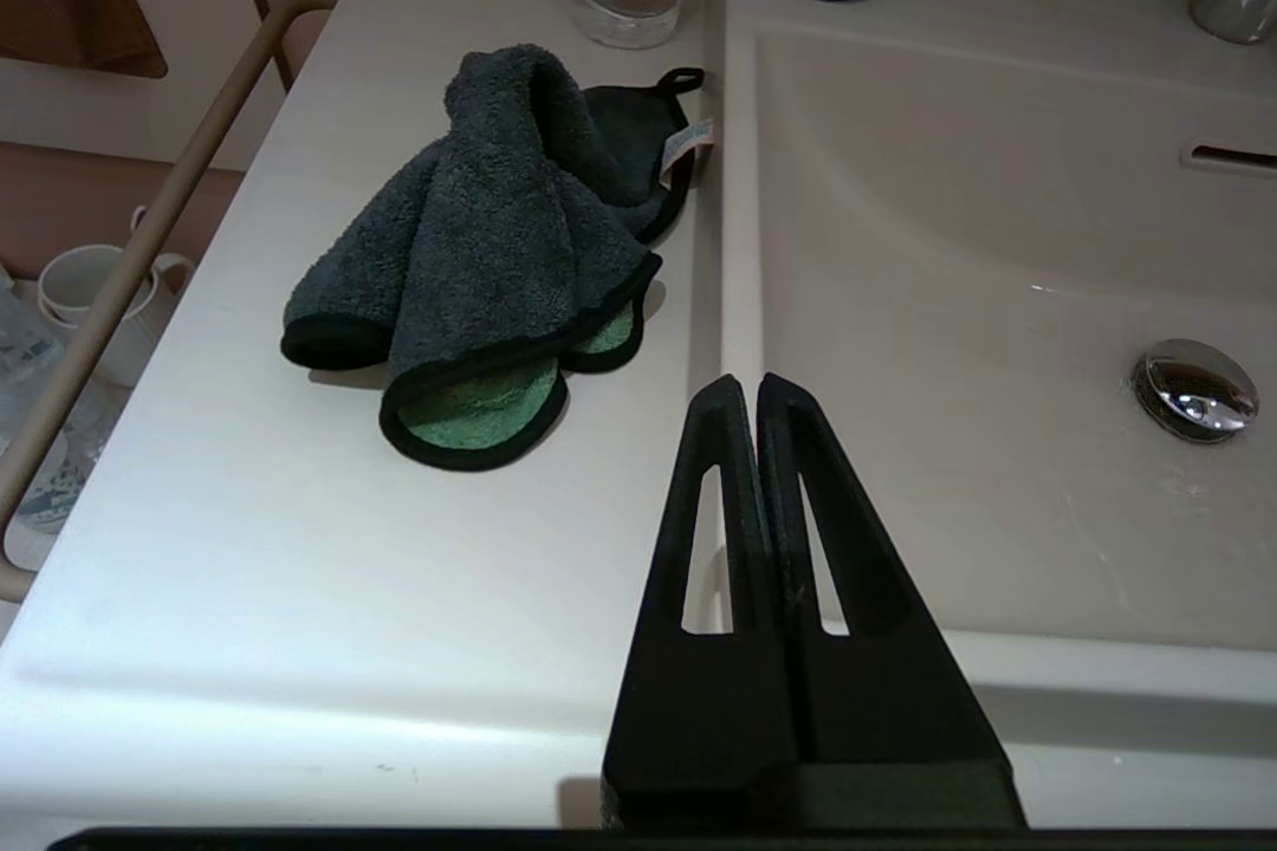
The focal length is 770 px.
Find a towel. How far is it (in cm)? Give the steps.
Location: (491, 236)
Endpoints: (410, 158), (643, 329)
Size in pixels = sqrt((643 - 410)^2 + (329 - 158)^2) = 289 px
Actual size ≈ 11.9 cm
Depth = focal length * actual size / size in pixels = 770 * 11.9 / 289 = 31.7 cm
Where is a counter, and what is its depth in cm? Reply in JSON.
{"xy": [278, 569], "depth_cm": 27.9}
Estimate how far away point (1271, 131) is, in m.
0.435
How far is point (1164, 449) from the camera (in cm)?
40.4
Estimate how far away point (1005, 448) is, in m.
0.393
